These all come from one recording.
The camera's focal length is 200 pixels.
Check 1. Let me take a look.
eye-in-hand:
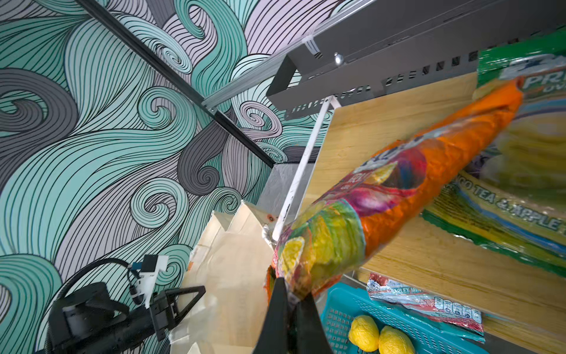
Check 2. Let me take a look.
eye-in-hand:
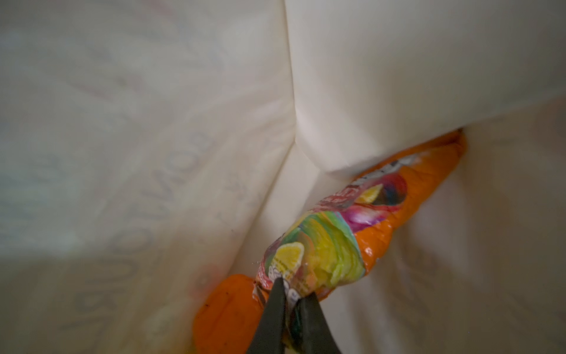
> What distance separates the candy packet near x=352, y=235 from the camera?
Roughly 92mm.
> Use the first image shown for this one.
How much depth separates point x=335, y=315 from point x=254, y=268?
146mm behind.
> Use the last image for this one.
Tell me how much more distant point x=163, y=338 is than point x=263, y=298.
Roughly 67mm.
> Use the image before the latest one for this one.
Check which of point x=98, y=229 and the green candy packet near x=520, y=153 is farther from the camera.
The farther one is point x=98, y=229.
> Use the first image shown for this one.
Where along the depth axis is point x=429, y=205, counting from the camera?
Maybe 146mm.
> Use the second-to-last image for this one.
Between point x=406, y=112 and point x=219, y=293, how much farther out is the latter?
263mm, approximately.
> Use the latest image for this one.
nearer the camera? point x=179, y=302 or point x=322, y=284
Point x=322, y=284, I think.
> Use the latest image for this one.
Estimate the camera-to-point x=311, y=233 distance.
Approximately 91mm.
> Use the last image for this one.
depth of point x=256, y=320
The camera is 162mm from point x=256, y=320.
